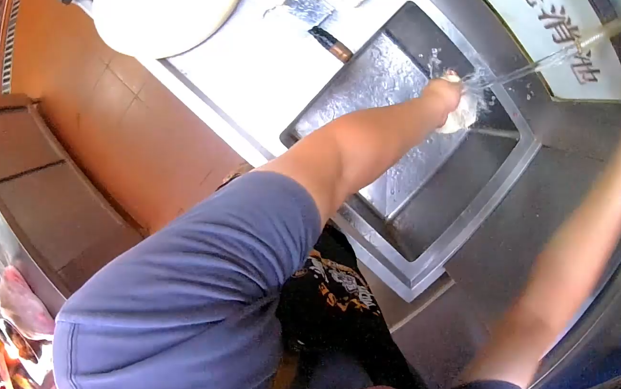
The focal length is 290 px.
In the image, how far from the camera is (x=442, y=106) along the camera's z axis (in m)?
0.430

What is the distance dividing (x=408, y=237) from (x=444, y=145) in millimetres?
326

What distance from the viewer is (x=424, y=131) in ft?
1.346

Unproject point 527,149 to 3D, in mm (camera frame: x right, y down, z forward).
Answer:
(567, -102, 598)

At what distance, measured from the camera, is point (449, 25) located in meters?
0.536

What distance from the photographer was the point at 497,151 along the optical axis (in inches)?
28.07

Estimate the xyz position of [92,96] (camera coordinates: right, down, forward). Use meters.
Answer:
(-1.168, -0.517, 1.187)

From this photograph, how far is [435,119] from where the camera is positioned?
0.428m

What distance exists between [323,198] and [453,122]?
1.335ft

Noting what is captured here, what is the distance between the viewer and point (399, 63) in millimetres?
813

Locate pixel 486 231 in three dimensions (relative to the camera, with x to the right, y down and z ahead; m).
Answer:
(0.439, 0.098, 0.628)

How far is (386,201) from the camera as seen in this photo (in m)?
0.927

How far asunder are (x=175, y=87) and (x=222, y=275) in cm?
53.8

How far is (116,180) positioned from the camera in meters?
1.430

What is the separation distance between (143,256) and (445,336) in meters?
0.725

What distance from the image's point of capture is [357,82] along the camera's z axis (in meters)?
0.831

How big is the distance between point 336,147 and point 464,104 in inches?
14.71
